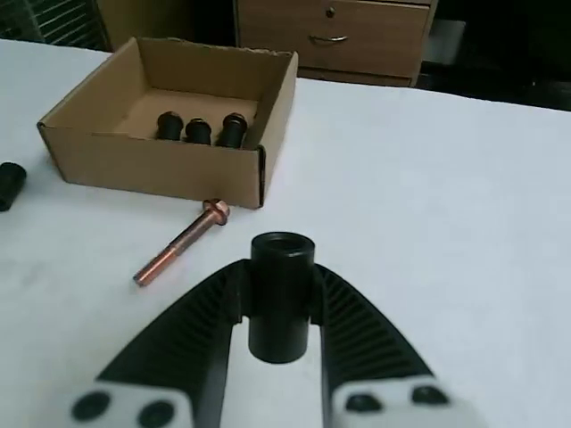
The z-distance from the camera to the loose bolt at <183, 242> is 25.0 cm.
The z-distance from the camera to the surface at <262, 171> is 26.5 cm.
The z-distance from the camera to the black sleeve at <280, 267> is 12.3 cm.
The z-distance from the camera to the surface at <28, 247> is 25.2 cm.
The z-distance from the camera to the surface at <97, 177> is 28.8 cm.
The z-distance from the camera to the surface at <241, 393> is 19.3 cm.
